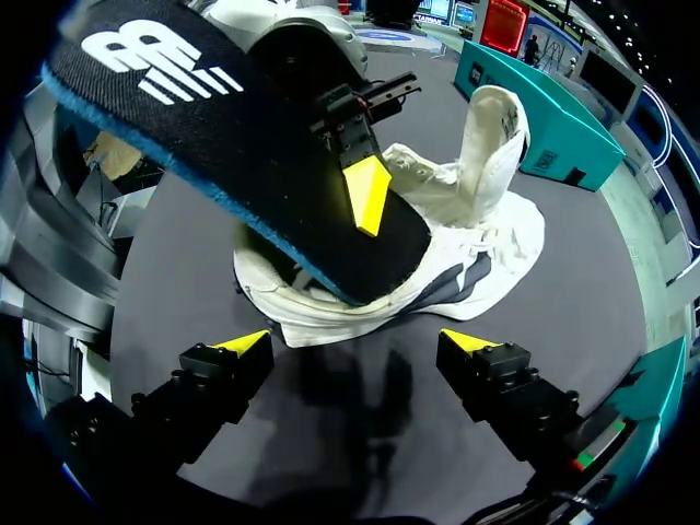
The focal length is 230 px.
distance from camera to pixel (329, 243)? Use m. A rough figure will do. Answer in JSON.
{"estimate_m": 0.10}
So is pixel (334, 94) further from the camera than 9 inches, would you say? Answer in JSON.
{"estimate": false}
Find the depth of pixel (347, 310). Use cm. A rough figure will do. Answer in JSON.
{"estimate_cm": 12}
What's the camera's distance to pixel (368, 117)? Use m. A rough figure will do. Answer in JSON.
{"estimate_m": 0.14}
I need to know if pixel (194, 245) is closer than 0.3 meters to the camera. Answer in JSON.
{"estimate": true}
